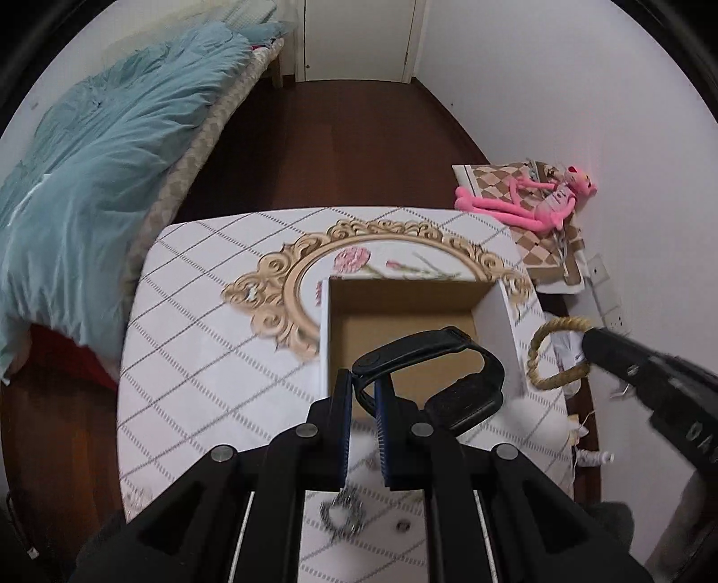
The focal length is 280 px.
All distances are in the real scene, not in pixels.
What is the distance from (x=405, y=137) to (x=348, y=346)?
1377 mm

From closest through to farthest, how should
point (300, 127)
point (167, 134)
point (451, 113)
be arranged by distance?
point (167, 134)
point (300, 127)
point (451, 113)

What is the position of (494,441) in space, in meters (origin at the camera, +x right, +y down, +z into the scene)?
(0.147, 0.151, 0.251)

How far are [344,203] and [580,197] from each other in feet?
2.77

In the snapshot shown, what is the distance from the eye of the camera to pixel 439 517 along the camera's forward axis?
4.7cm

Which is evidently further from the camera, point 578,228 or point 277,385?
point 578,228

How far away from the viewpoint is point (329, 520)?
207mm

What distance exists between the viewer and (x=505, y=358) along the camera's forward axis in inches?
9.57

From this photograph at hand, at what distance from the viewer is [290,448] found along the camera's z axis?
69mm

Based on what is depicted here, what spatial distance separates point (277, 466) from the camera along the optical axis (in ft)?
0.20

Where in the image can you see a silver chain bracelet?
(341, 523)

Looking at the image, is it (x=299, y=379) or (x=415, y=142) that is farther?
(x=415, y=142)

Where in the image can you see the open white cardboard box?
(404, 332)

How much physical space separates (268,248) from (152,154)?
297 mm

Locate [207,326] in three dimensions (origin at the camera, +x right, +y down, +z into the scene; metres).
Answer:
(-0.178, 0.025, 0.283)

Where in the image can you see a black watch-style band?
(431, 354)

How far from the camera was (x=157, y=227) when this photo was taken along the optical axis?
36.9cm

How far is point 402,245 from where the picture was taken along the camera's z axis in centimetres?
35.5

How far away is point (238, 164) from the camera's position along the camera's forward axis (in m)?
1.07

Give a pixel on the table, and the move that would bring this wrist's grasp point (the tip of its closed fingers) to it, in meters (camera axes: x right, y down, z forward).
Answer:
(202, 359), offset (-0.175, 0.026, 0.135)

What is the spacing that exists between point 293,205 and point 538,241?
0.85 metres

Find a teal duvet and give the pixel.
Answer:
(90, 180)
